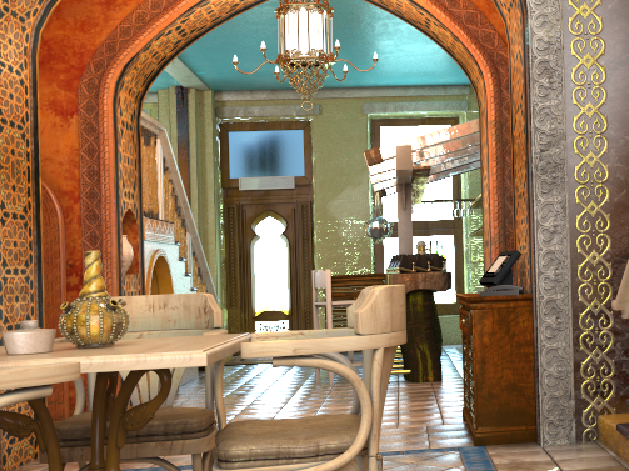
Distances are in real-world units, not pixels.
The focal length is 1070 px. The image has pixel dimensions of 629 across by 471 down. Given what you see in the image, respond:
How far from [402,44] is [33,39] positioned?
24.0ft

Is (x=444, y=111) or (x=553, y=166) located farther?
(x=444, y=111)

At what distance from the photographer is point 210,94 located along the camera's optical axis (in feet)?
59.9

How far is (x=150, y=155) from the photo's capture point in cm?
1279

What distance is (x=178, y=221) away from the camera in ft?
46.8

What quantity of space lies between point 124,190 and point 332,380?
3.19m

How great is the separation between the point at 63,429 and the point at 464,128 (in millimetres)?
7906

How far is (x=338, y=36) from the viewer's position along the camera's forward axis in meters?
14.5

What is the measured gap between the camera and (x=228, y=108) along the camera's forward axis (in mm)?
18483

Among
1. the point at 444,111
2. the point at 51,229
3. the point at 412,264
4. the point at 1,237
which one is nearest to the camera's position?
the point at 1,237

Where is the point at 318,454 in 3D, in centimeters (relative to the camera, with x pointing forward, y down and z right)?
(367, 74, 3)

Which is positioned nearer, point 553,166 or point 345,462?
point 345,462

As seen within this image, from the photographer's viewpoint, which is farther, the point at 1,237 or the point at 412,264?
the point at 412,264

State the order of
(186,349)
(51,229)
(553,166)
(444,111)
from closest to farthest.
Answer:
1. (186,349)
2. (553,166)
3. (51,229)
4. (444,111)

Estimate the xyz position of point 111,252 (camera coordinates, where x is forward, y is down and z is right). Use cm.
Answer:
(1062, 17, -184)

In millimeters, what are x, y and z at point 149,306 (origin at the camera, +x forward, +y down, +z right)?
(5119, 329, -722)

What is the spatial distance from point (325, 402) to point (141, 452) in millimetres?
6228

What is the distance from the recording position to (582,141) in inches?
284

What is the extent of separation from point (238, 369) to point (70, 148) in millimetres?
5650

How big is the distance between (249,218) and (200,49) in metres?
4.14

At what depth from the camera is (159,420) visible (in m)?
4.48

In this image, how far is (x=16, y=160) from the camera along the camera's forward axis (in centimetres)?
815

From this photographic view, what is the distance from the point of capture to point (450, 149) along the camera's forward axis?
42.7 feet
